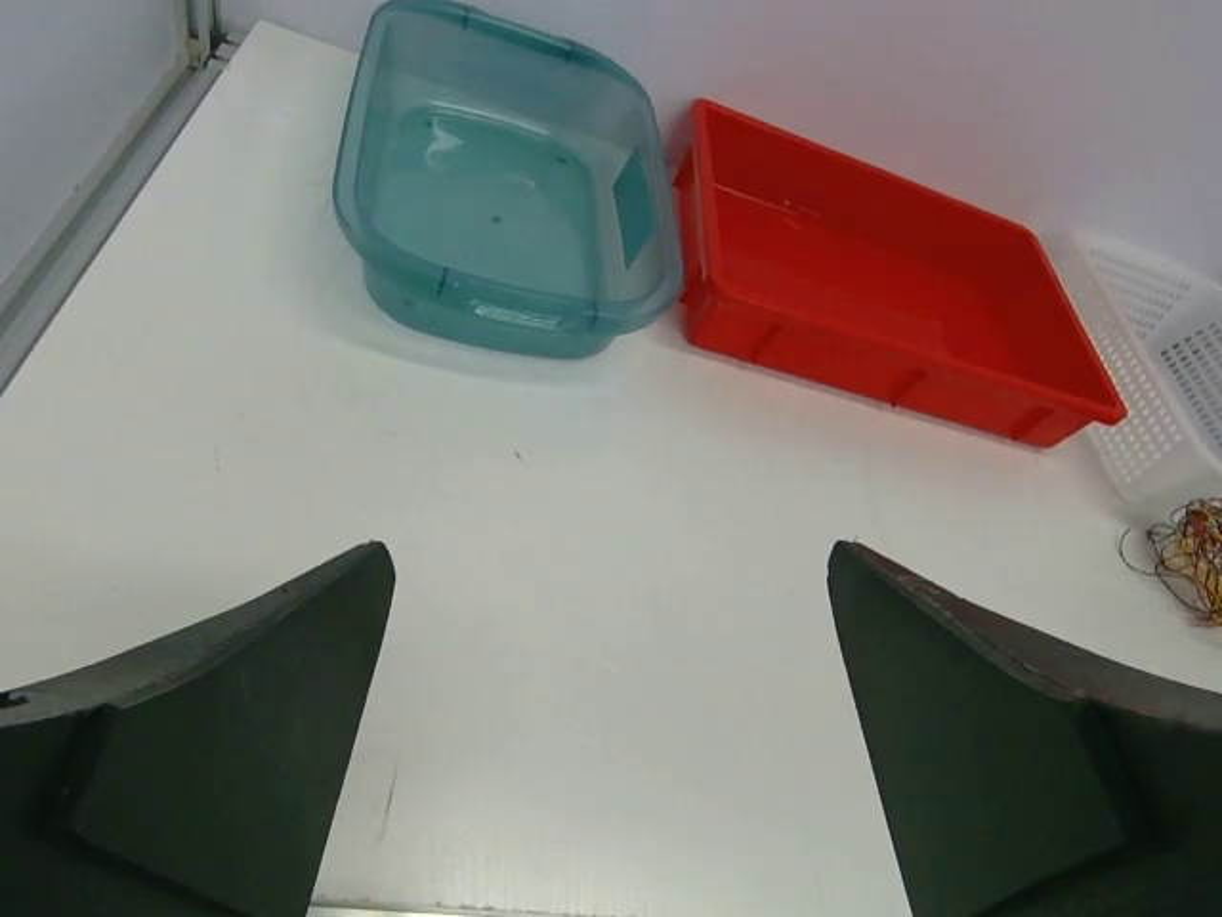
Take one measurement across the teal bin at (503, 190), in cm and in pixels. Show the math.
True size: about 25.7 cm
Edges: (340, 146), (675, 220)
Size in the image = sqrt((675 - 340)^2 + (220 - 146)^2) = 343 px
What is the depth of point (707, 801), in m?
0.43
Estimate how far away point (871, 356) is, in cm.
61.5
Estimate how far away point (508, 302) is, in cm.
48.2
